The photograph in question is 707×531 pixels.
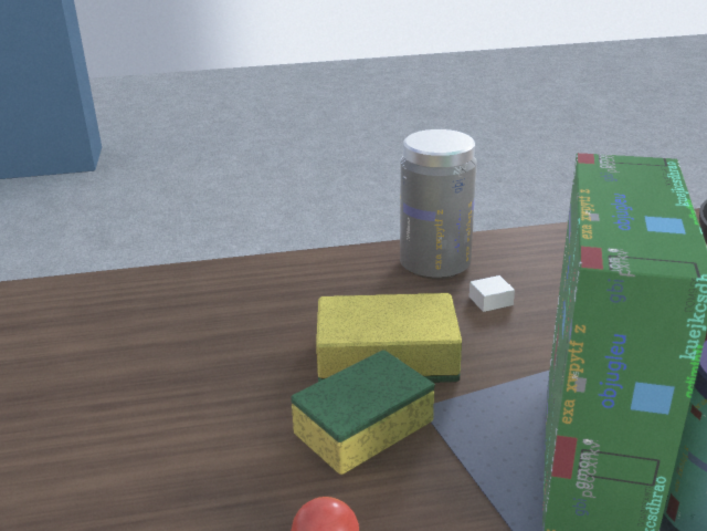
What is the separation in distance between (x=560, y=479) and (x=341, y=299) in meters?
0.26

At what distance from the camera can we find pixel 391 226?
2854mm

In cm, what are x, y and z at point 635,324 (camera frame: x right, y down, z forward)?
(13.7, 2.9, 37.7)

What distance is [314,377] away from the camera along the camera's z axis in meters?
0.62

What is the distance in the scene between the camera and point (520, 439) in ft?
1.79

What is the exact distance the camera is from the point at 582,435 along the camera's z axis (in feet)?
1.36

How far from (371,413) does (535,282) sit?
28.0 cm

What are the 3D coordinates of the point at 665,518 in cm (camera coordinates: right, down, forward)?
(19.3, 15.6, 48.2)

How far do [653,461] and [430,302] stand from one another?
0.831 feet

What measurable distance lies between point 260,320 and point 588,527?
1.124 ft

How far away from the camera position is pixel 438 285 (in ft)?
2.41

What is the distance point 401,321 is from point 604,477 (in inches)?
8.79

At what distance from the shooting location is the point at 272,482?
51.7 cm

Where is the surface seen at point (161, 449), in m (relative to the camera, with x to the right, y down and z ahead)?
(-0.136, 0.130, 0.547)

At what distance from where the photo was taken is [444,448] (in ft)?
1.78

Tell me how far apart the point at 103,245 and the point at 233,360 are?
2.29 m

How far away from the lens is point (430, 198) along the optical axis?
27.54 inches

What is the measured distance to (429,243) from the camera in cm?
72.2
